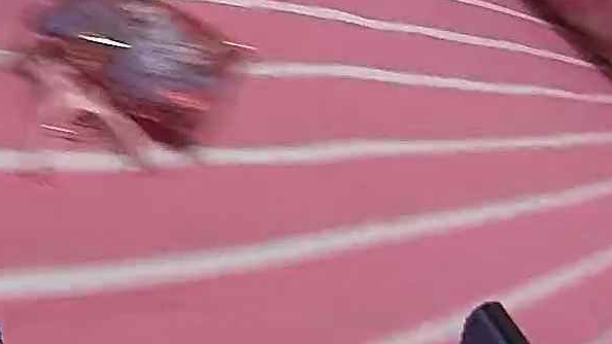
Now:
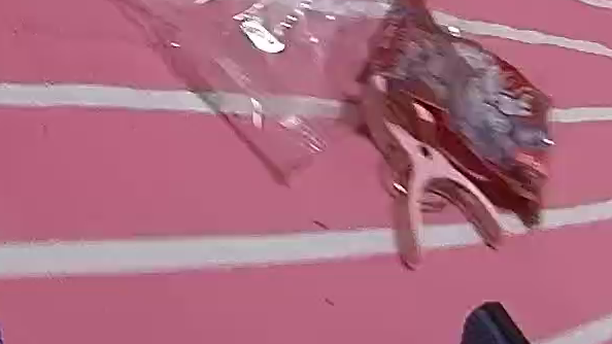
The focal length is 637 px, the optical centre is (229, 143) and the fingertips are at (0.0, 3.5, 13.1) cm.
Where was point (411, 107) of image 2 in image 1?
[66, 53]
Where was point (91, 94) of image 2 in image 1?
out of view
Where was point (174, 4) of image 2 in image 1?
out of view
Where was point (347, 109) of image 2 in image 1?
[7, 55]
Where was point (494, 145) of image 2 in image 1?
[145, 85]
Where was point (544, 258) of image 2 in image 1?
[196, 187]
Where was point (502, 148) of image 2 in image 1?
[154, 88]
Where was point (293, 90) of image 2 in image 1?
out of view
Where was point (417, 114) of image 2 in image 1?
[72, 59]
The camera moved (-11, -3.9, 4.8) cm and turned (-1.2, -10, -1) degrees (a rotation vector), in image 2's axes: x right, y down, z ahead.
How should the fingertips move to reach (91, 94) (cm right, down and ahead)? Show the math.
In image 1: out of view, so can't triangulate
Depth by eye ≈ 23.3 cm
Right of the camera ≈ -5.2 cm
Down from the camera ≈ -1.8 cm
From the fingertips = (right, down, depth) − fingertips = (-5.2, -1.8, 23.3) − (0.0, 3.5, 13.1) = (-5.2, -5.3, 10.2) cm
If I closed now, would that point be between the fingertips? no
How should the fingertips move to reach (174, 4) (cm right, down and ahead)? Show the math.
In image 1: out of view, so can't triangulate
Depth by eye ≈ 27.7 cm
Right of the camera ≈ -2.4 cm
Down from the camera ≈ -6.2 cm
From the fingertips = (right, down, depth) − fingertips = (-2.4, -6.2, 27.7) − (0.0, 3.5, 13.1) = (-2.4, -9.7, 14.6) cm
If I closed now, would that point be between the fingertips? no
